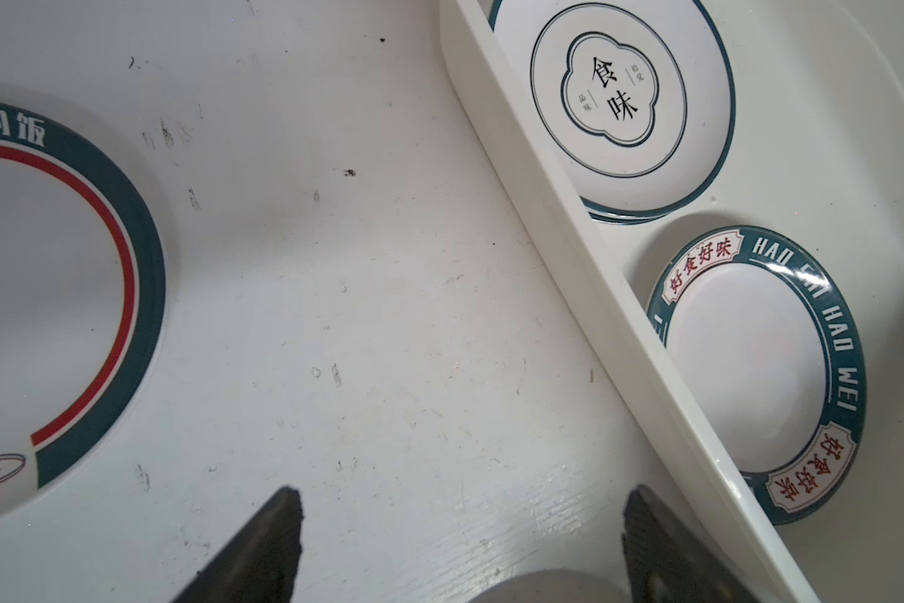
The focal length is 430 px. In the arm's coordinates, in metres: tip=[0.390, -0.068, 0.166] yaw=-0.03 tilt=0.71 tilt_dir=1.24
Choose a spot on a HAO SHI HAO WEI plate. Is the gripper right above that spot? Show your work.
HAO SHI HAO WEI plate: pixel (11, 268)
Where the gripper would land: (390, 418)
Gap right in the picture ~ -0.181 m
Gap up in the picture ~ 0.072 m
Picture right, in the arm's axes = (cos(yaw), sin(yaw)) = (cos(-0.03), sin(-0.03)) = (1.000, -0.030)
Picture up, in the arm's axes = (-sin(yaw), cos(yaw)) = (0.030, 1.000)
Move = gap right * picture right + gap up * picture up = -0.181 * (1.000, -0.030) + 0.072 * (0.030, 1.000) = (-0.179, 0.077) m
Target = tip + move = (0.390, -0.068) + (-0.179, 0.077) = (0.211, 0.009) m
Distance to move = sqrt((-0.179)**2 + 0.077**2) = 0.195 m
Lined up (within 0.02 m)? 0.195 >= 0.02, so no
